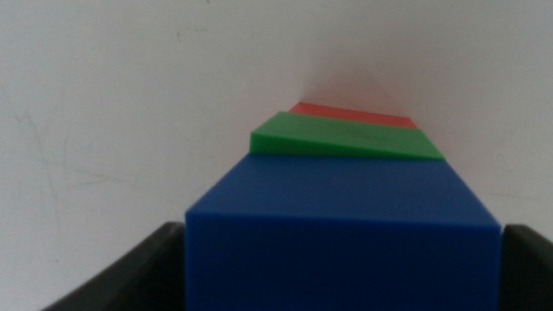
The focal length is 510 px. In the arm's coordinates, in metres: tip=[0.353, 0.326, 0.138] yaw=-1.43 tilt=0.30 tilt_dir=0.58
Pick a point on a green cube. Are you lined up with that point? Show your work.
Green cube: at (346, 138)
Going straight down, the gripper lands at: (341, 260)
Offset right in the picture ≈ -0.003 m
Offset up in the picture ≈ 0.023 m
Picture right, in the arm's axes = (cos(yaw), sin(yaw)) = (cos(-1.43), sin(-1.43)) = (0.140, -0.990)
Picture up, in the arm's axes = (-sin(yaw), cos(yaw)) = (0.990, 0.140)
Move = offset right × picture right + offset up × picture up = -0.003 × (0.140, -0.990) + 0.023 × (0.990, 0.140) = (0.022, 0.006) m
Target = tip + move = (0.353, 0.326) + (0.022, 0.006) = (0.375, 0.332) m
Distance to move = √(0.022² + 0.006²) = 0.023 m
Lined up (within 0.02 m)? 0.023 ≥ 0.02, so no
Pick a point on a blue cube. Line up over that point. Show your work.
Blue cube: at (340, 250)
Going straight down, the gripper lands at: (341, 260)
Offset right in the picture ≈ 0.002 m
Offset up in the picture ≈ 0.011 m
Picture right, in the arm's axes = (cos(yaw), sin(yaw)) = (cos(-1.43), sin(-1.43)) = (0.140, -0.990)
Picture up, in the arm's axes = (-sin(yaw), cos(yaw)) = (0.990, 0.140)
Move = offset right × picture right + offset up × picture up = 0.002 × (0.140, -0.990) + 0.011 × (0.990, 0.140) = (0.011, 0.000) m
Target = tip + move = (0.353, 0.326) + (0.011, 0.000) = (0.364, 0.326) m
Distance to move = √(0.011² + 0.000²) = 0.011 m
Already lined up (within 0.02 m)? 0.011 < 0.02, so yes
